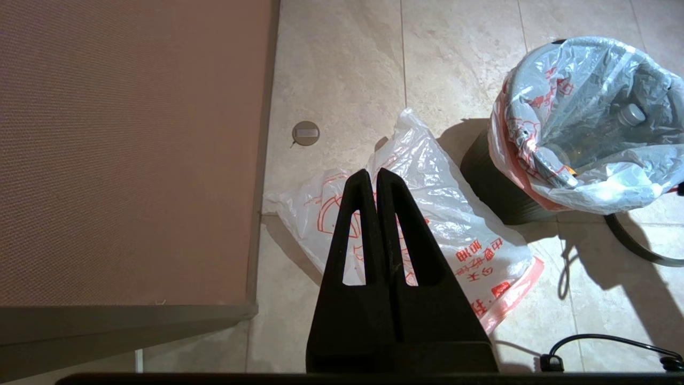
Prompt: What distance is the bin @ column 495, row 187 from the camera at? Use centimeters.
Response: ~57.2 centimeters

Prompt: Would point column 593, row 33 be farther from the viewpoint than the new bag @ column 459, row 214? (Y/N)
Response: Y

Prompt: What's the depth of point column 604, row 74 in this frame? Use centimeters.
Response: ~52.9 centimeters

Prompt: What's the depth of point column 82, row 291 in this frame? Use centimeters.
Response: ~22.9 centimeters

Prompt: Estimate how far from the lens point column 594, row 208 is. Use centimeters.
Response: ~42.8 centimeters

